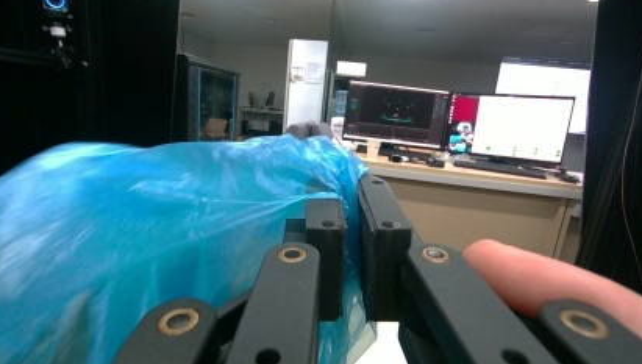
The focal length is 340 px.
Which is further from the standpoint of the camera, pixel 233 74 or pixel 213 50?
pixel 213 50

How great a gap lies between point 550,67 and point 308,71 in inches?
125.67

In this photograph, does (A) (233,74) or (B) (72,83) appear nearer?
(B) (72,83)

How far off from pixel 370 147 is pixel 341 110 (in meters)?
3.11

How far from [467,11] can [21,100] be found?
528.7 centimetres

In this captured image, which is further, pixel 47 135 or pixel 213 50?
pixel 213 50

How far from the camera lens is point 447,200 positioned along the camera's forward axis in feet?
5.51

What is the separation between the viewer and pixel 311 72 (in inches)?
191.60

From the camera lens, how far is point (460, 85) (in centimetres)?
681.2

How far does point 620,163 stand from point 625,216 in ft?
0.59

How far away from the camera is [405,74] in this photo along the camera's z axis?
22.677 ft

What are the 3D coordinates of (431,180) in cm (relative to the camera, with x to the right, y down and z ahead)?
(53.4, -0.8, 164.1)

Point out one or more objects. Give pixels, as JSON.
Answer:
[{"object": "bag", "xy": [141, 221]}]

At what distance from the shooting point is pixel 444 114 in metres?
2.02

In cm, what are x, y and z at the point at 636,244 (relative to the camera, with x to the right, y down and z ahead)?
(104.0, 20.6, 112.9)

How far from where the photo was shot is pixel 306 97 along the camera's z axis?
4966mm

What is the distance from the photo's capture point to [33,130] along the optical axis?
121.1cm

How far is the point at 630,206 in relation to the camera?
1134 mm
